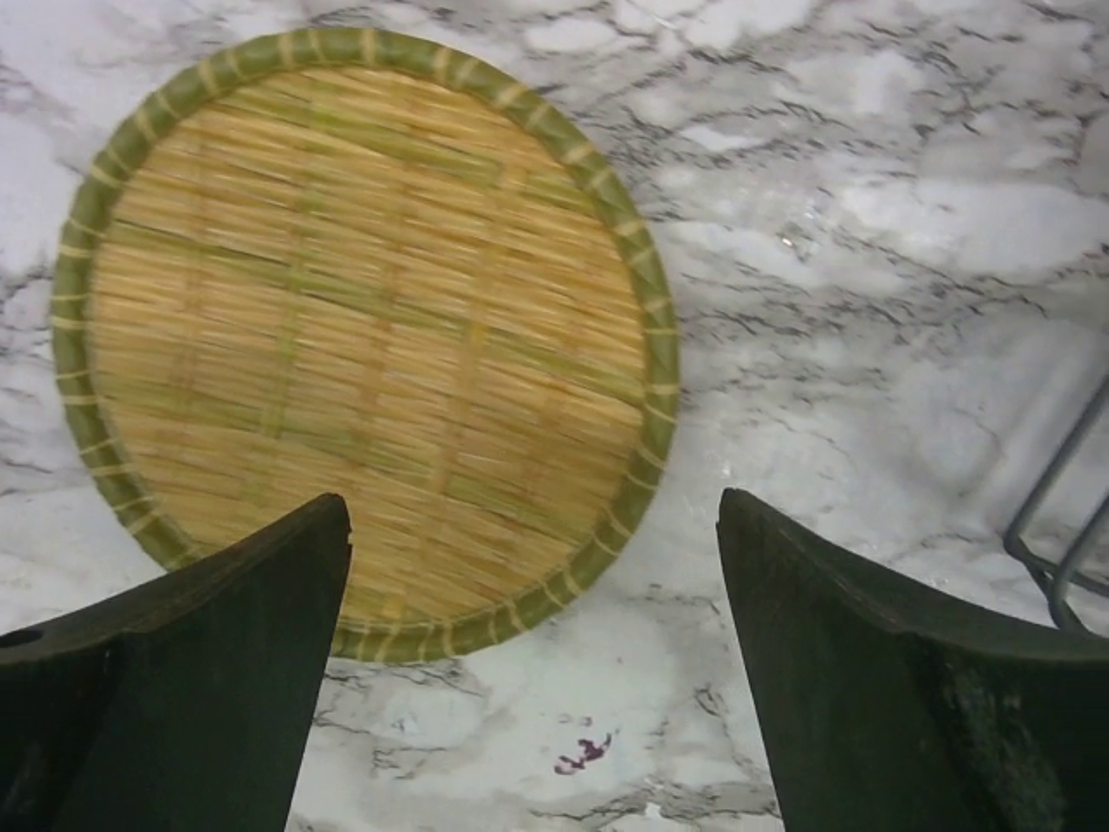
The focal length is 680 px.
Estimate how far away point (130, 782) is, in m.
0.074
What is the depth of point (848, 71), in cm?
18.0
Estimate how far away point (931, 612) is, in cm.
8.0
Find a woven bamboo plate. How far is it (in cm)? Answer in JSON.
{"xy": [364, 330], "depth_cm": 19.9}
